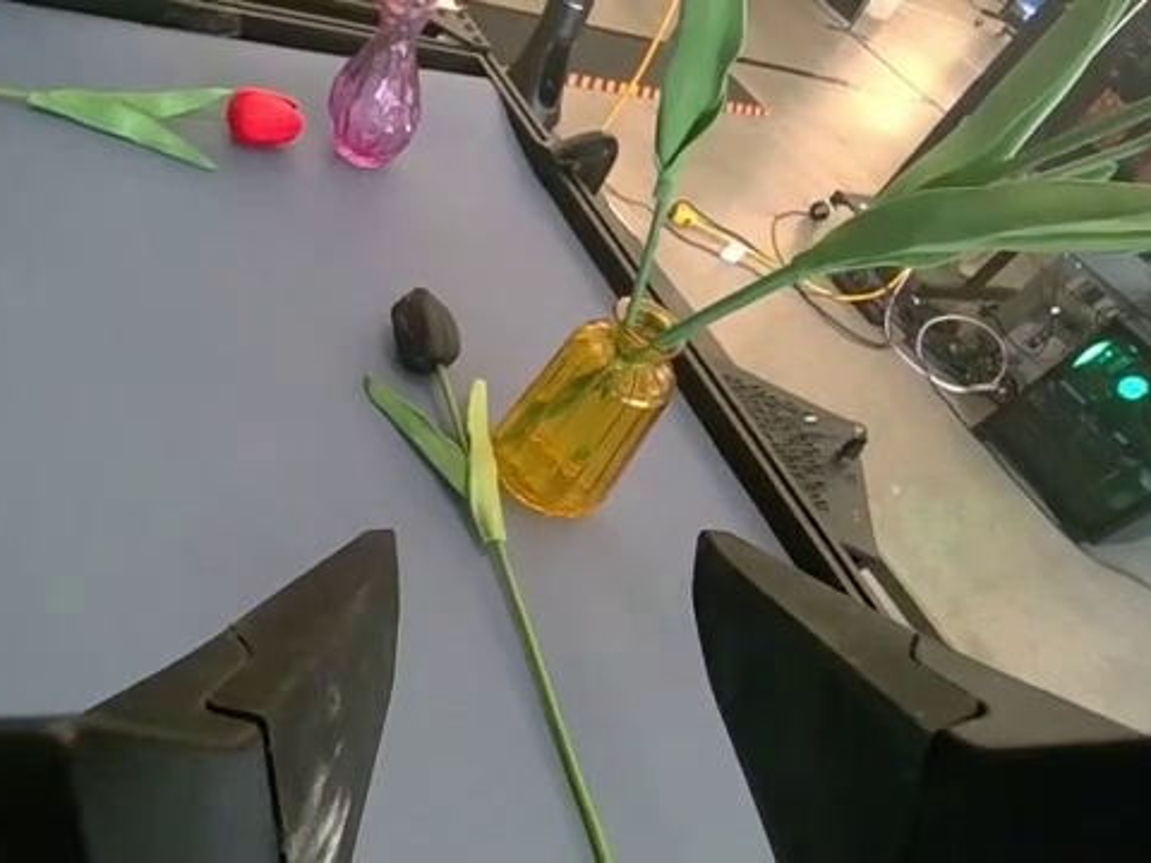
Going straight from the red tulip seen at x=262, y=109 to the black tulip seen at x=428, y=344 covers 202 mm.
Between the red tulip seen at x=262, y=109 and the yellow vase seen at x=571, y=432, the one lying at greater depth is the red tulip.
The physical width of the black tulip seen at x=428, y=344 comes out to 34 mm.
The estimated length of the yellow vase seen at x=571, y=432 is 118 mm.
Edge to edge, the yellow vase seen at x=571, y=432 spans 57 mm.
